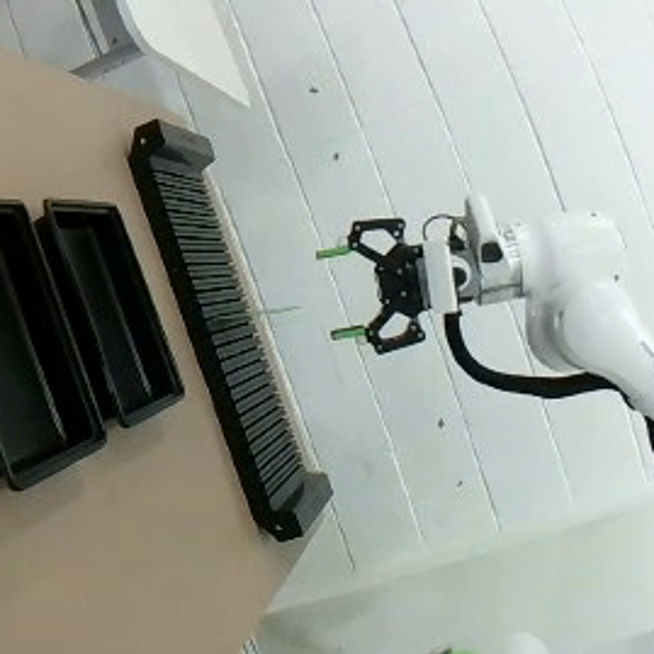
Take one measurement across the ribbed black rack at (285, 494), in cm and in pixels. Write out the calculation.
True size ≈ 47.4 cm
Edges: (157, 120), (302, 532)
Size in pixels = sqrt((302 - 157)^2 + (532 - 120)^2) = 437 px
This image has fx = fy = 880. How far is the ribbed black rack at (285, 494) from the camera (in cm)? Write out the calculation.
Distance from the camera = focal length * true size / size in pixels = 880 * 47.4 / 437 = 95.5 cm
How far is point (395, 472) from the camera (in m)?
2.123
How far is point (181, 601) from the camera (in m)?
0.721
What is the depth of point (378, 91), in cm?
195.7
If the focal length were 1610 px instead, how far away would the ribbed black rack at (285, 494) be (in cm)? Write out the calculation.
Distance from the camera = focal length * true size / size in pixels = 1610 * 47.4 / 437 = 174.6 cm
